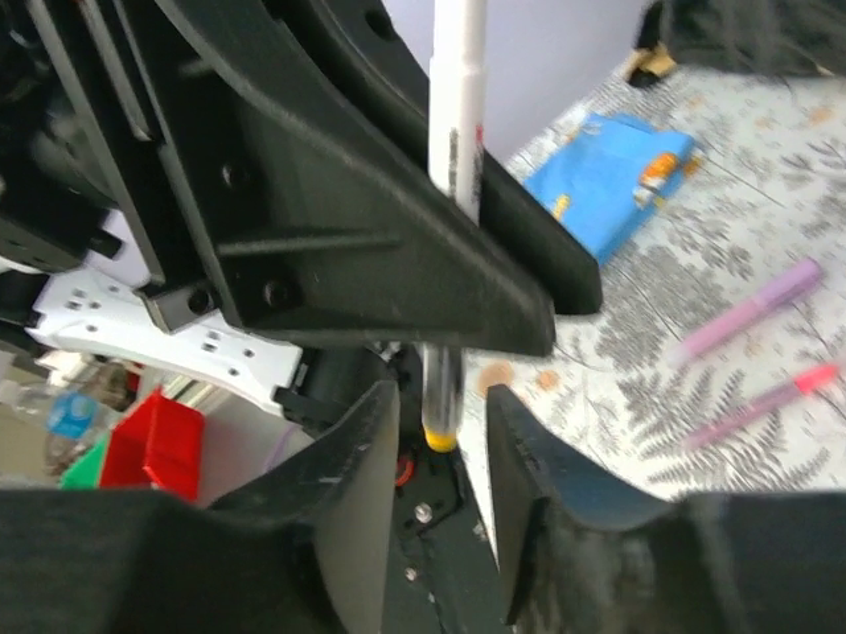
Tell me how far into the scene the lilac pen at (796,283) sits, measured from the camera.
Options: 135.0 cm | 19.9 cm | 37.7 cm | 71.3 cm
37.7 cm
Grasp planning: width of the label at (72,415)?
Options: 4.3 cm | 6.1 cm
6.1 cm
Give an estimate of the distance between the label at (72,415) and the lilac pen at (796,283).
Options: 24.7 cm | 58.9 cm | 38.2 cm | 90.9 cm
90.9 cm
